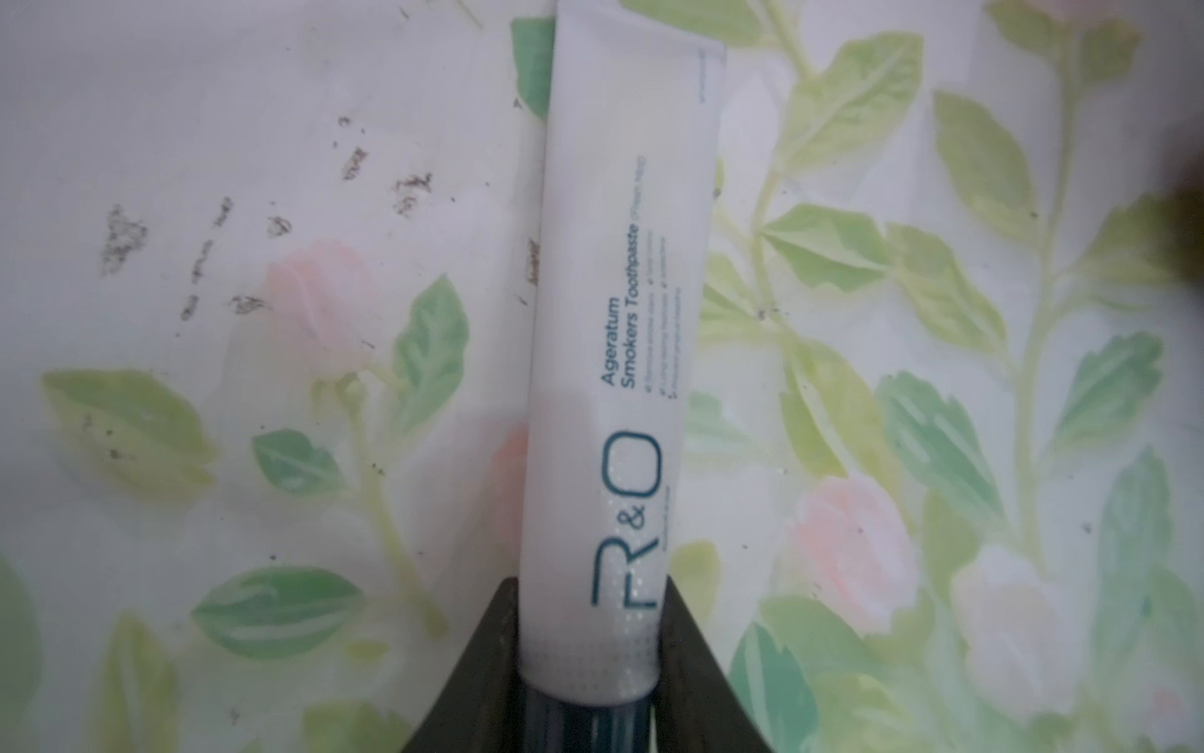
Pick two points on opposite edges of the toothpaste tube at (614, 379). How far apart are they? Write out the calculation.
Actual span ≈ 3.7 cm
Edge pixels: (530, 373), (687, 385)
Span in pixels = √((687 − 530)² + (385 − 373)²) = 157 px
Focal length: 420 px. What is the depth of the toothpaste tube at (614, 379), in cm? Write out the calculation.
Depth = focal length × actual span / span in pixels = 420 × 3.7 / 157 = 9.9 cm
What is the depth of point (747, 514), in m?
0.106
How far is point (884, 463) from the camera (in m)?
0.108
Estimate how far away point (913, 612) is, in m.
0.105
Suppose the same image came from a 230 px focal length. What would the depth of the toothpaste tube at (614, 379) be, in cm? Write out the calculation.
Depth = focal length × actual span / span in pixels = 230 × 3.7 / 157 = 5.4 cm
